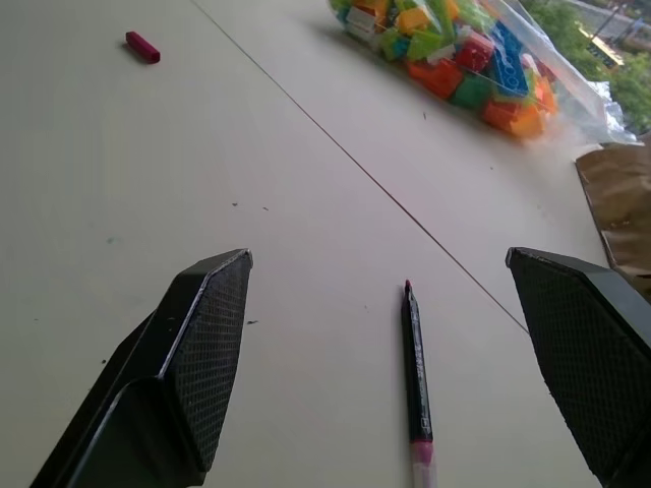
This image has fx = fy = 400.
Q: Along the viewing direction, how far away is the marker seen at [415, 381]?
A: 42.9 cm B: 22.9 cm C: 12.2 cm
A: B
Q: Let me know the depth of the spot at pixel [512, 207].
A: 39.8 cm B: 4.0 cm C: 8.7 cm D: 18.6 cm
A: A
Q: Find the depth of the spot at pixel [201, 372].
A: 4.3 cm B: 6.9 cm C: 2.7 cm D: 11.1 cm
A: B
Q: So how far away from us is the spot at pixel [191, 412] in this picture?
A: 1.8 cm B: 6.4 cm C: 2.8 cm D: 4.2 cm
A: B
